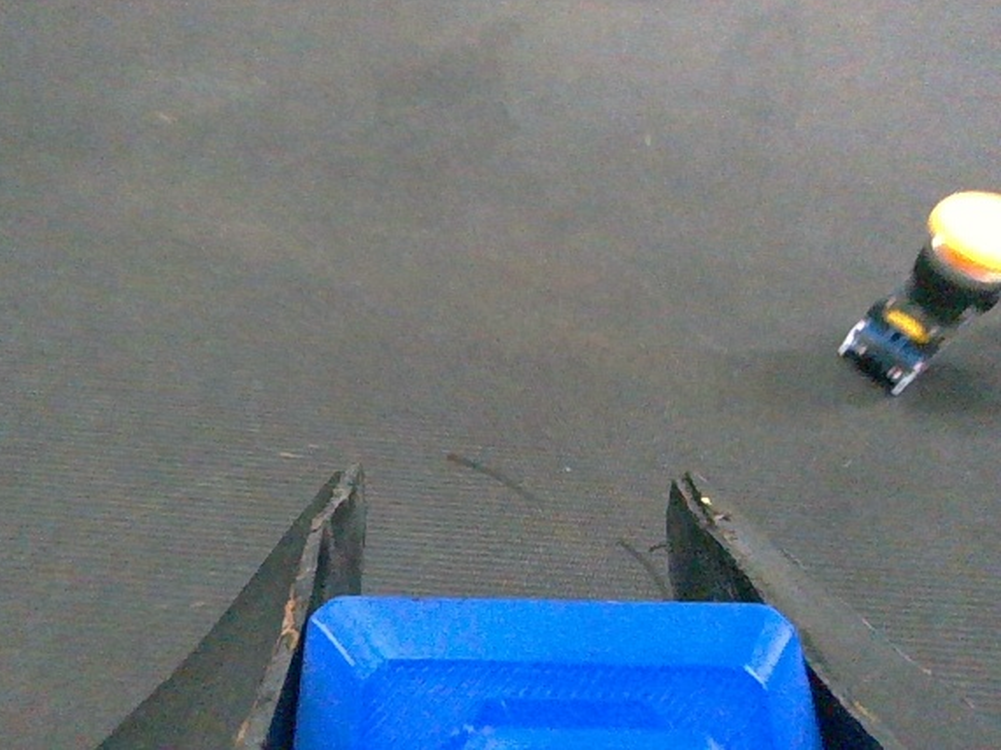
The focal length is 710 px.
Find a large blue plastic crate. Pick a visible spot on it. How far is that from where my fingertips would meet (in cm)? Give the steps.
Where the fingertips would meet: at (517, 507), depth ≈ 10.0 cm
Large blue plastic crate: at (402, 672), depth ≈ 6.1 cm
Forward = object depth − fingertip depth = 6.1 − 10.0 = -3.9 cm
Right of the fingertips ≈ -1.3 cm
Down from the fingertips ≈ 0.5 cm
Straight-line distance = √(forward² + right² + down²) = √((-3.9)² + (-1.3)² + 0.5²) = 4.1 cm
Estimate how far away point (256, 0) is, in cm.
52.1
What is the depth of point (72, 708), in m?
0.211
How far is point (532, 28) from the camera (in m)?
0.510
